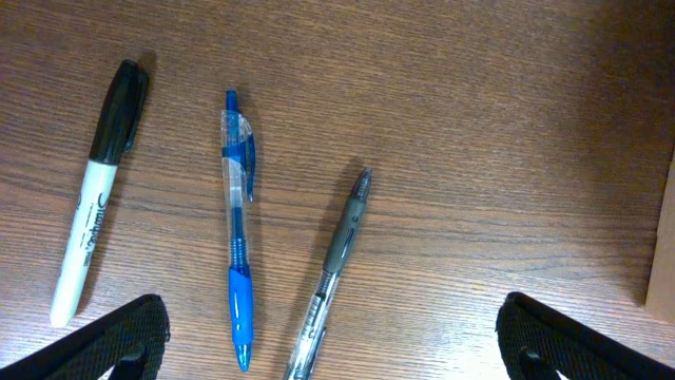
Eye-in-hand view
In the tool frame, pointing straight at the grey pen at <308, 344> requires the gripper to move down.
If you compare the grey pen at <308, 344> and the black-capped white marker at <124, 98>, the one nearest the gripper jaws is the grey pen.
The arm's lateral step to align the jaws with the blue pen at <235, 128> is 50 millimetres left.
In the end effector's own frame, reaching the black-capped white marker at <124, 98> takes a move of 100 millimetres left, 41 millimetres up and 92 millimetres forward.
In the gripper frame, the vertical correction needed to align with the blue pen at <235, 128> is 26 millimetres up.
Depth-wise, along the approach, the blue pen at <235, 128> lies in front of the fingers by 93 millimetres.
